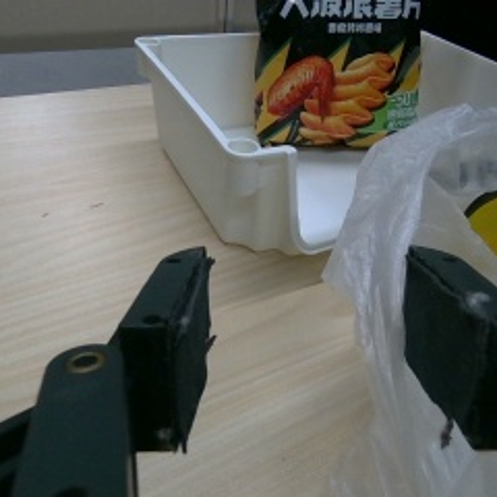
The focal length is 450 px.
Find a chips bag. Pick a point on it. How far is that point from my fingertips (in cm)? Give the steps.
Where the fingertips would meet: pixel (309, 278), depth: about 11.4 cm
Chips bag: pixel (340, 46), depth: about 33.3 cm
Ahead = object depth - fingertip depth = 33.3 - 11.4 = 21.9 cm
Right of the fingertips: about 4.2 cm
Down from the fingertips: about -15.8 cm
Distance = sqrt(ahead^2 + right^2 + down^2) = sqrt(21.9^2 + 4.2^2 + (-15.8)^2) = 27.3 cm
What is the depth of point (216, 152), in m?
0.240
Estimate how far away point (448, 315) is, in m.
0.082
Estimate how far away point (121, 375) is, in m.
0.067
